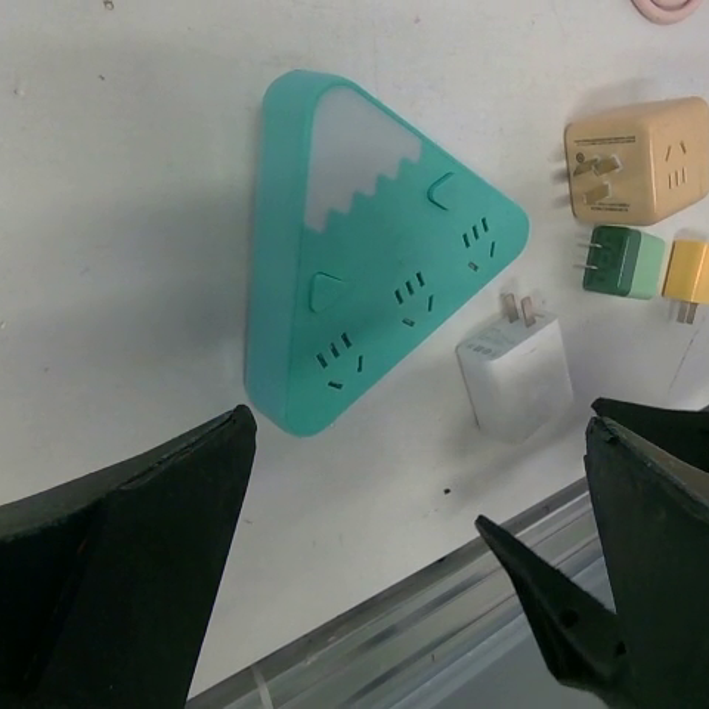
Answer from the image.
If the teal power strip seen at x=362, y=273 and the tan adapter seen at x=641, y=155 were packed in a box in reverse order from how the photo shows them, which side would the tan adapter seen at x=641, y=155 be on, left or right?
left
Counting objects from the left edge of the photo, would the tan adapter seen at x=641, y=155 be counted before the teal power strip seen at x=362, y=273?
no
